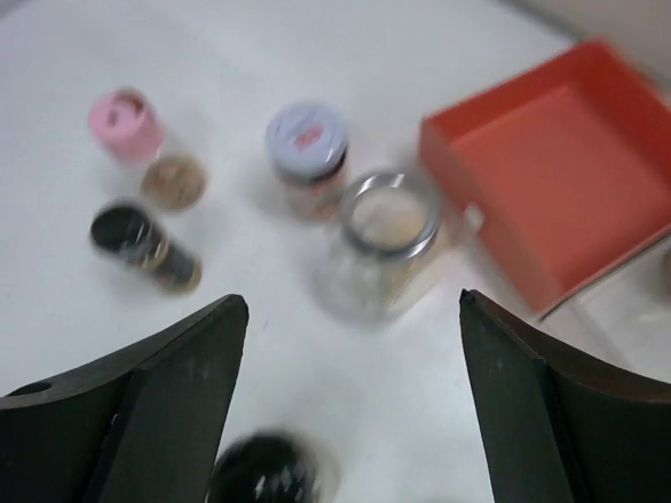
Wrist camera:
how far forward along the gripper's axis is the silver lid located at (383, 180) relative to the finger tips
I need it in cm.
Close to 15.5 cm.
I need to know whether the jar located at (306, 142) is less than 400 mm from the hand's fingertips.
yes
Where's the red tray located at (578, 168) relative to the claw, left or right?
The red tray located at (578, 168)? right.
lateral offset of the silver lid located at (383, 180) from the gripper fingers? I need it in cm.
Probably 1.6 cm to the right.
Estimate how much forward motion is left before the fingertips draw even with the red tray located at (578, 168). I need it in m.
Something like 0.249 m.
